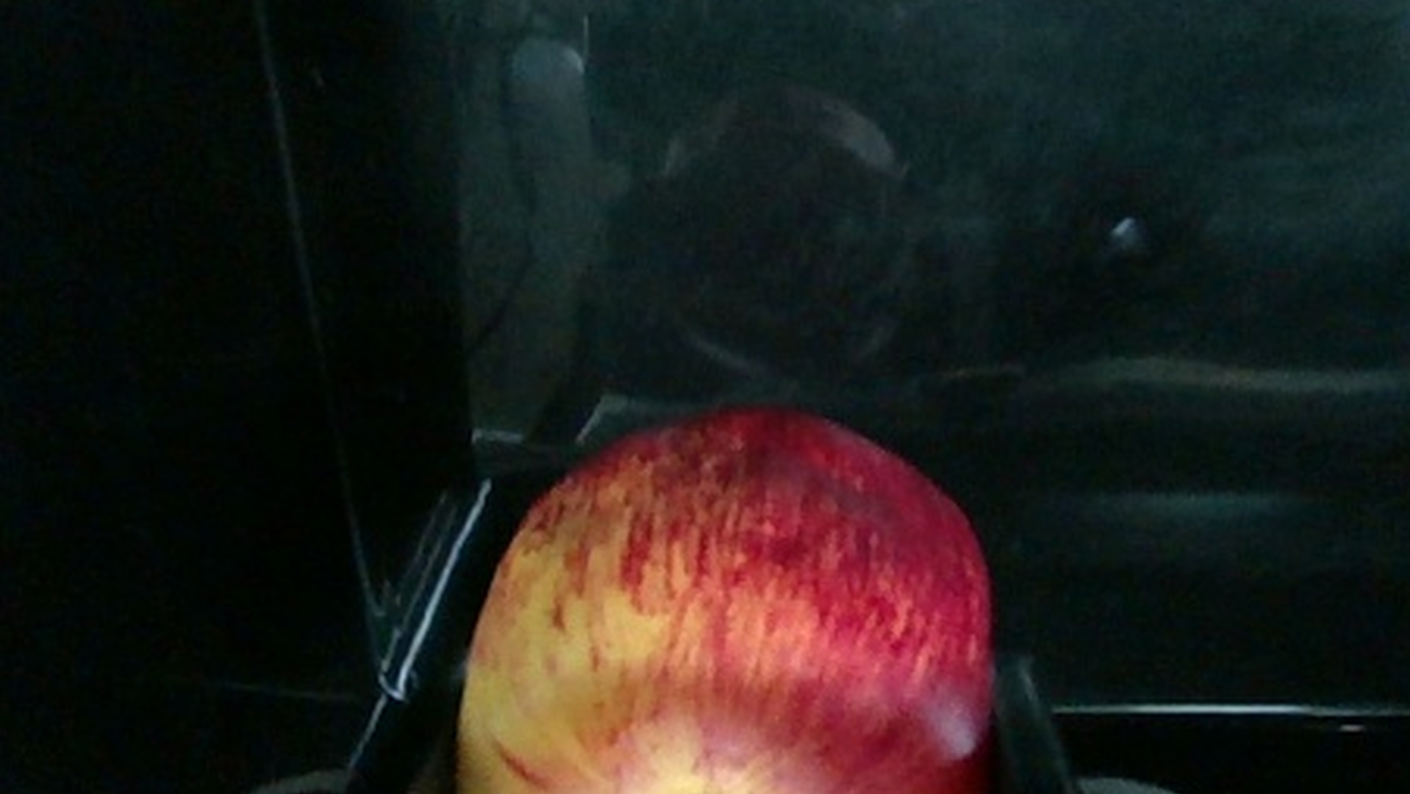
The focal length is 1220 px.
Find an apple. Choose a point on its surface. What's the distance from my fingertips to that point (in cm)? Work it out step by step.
Where the fingertips would meet: at (734, 749), depth ≈ 16.4 cm
Apple: at (730, 764), depth ≈ 12.5 cm
Forward = object depth - fingertip depth = 12.5 - 16.4 = -3.9 cm
Right of the fingertips ≈ 0.2 cm
Down from the fingertips ≈ -1.3 cm
Straight-line distance = √(forward² + right² + down²) = √((-3.9)² + 0.2² + (-1.3)²) = 4.1 cm
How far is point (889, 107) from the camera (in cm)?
21.0
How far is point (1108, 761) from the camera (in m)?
0.255
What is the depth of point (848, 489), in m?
0.146
